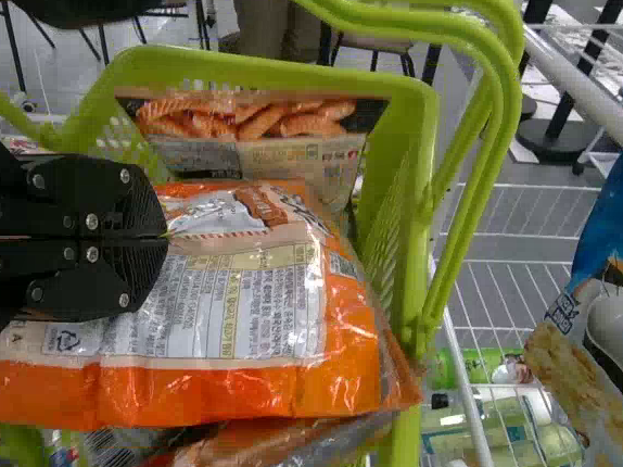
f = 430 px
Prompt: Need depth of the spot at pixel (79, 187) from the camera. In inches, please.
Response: roughly 4.9 in

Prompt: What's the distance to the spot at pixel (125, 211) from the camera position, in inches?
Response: roughly 5.9 in

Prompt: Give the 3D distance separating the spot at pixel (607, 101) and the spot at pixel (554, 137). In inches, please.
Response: roughly 83.1 in

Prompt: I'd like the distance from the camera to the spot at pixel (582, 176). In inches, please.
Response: roughly 73.5 in

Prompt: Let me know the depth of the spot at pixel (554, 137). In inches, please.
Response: roughly 80.4 in

